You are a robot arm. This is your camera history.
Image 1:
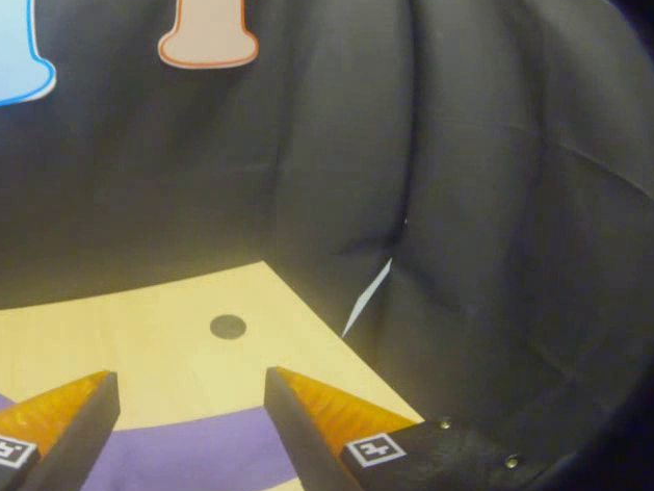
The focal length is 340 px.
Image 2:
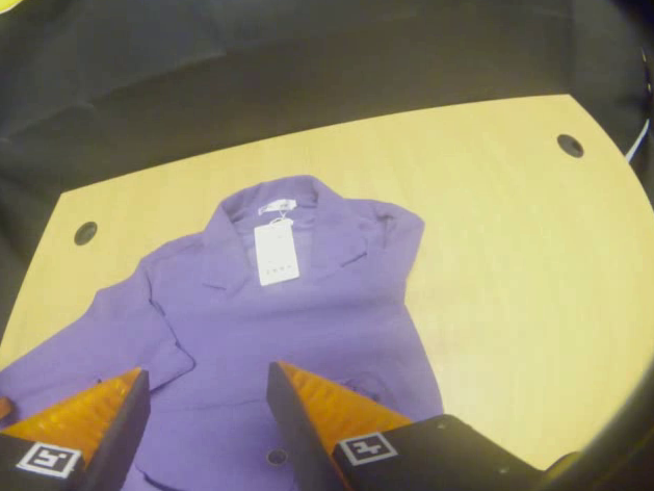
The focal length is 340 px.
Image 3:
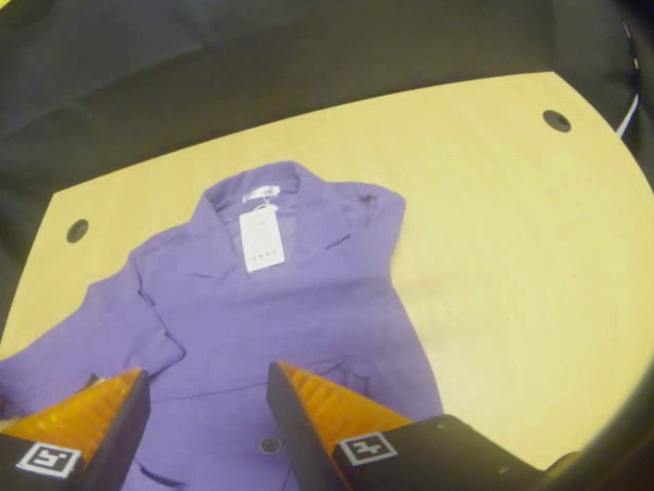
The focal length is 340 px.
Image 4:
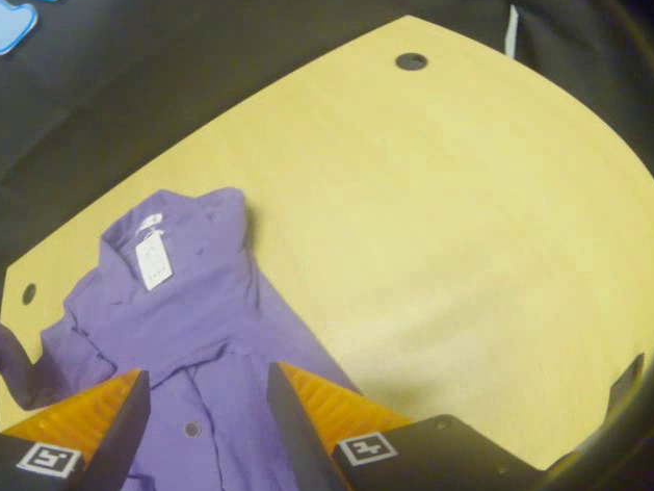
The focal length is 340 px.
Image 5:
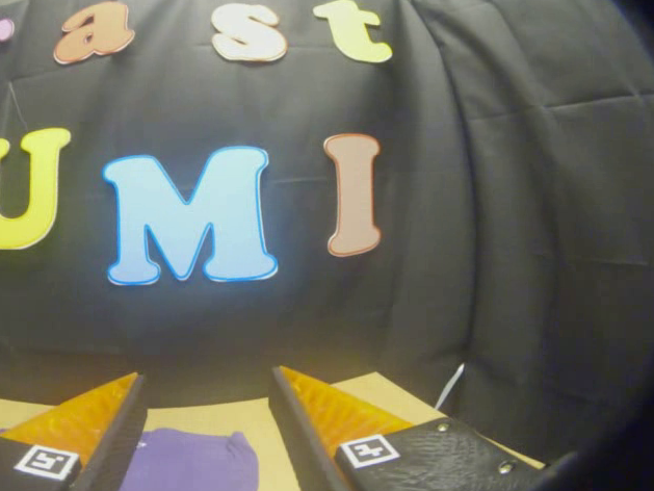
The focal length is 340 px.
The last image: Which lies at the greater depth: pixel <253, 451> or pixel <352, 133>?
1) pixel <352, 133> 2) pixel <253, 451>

1

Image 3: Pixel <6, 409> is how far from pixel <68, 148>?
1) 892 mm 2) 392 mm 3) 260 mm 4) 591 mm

4

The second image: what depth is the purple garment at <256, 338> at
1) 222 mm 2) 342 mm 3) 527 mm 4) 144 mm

2

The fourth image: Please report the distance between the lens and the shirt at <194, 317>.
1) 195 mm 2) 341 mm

2

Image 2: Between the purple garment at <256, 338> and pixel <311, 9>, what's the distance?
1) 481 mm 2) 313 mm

1

